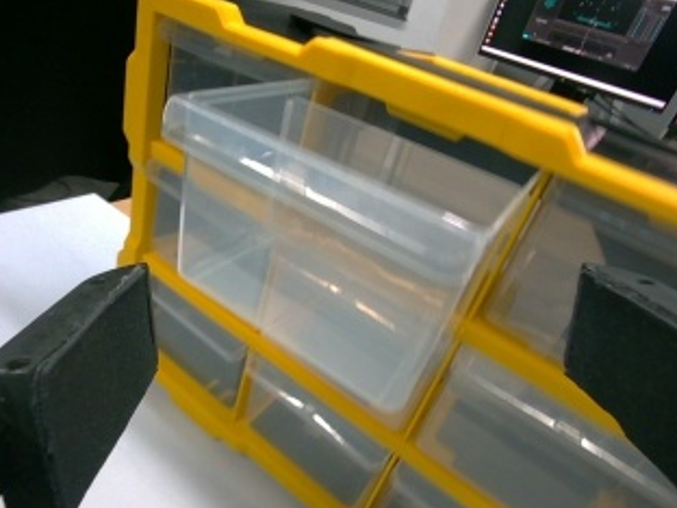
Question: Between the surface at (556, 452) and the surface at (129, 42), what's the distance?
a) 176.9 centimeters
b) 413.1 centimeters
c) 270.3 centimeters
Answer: a) 176.9 centimeters

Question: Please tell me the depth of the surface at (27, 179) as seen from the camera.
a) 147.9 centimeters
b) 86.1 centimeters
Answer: a) 147.9 centimeters

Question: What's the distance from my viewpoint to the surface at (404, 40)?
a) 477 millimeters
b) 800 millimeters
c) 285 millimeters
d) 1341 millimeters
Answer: d) 1341 millimeters

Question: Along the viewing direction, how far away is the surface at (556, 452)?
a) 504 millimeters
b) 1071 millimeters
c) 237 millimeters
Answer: c) 237 millimeters

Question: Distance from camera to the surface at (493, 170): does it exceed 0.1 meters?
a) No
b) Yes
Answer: b) Yes

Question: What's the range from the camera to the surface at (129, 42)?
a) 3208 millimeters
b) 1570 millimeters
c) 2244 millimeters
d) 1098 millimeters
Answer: b) 1570 millimeters

